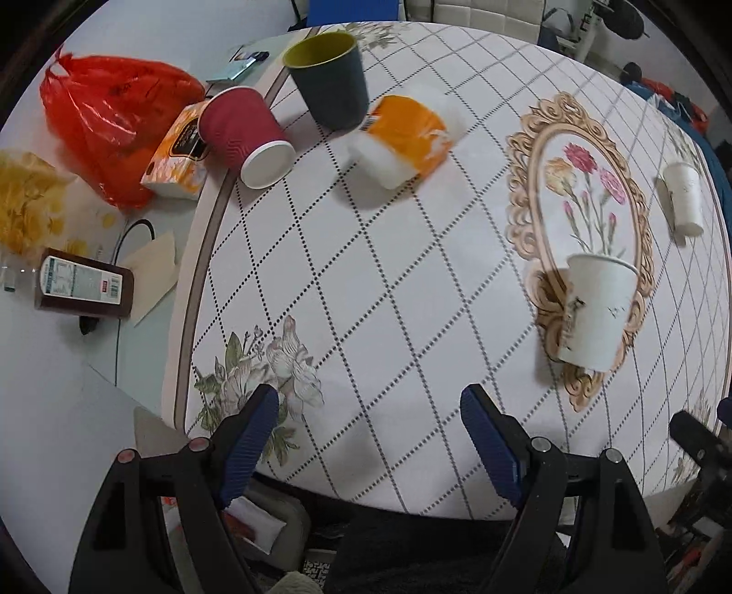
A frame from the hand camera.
how far between the orange-and-white cup at (403, 137) and the orange tissue box at (176, 156) 0.27 m
What's the depth of the red ribbed cup at (245, 135) in this frame? 0.21 m
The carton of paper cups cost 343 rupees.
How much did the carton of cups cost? The carton of paper cups cost 343 rupees.
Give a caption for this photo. Several paper cups are scattered on a table with a diamond-patterned floral covering, seen past black gripper jaws.
So how far away from us is the orange tissue box at (176, 156) in this picture? 0.24 m
Camera-to-orange-and-white cup at (403, 137) range? 0.19 m
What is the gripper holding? The gripper isn't holding anything.
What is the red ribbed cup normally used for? Holding drinks
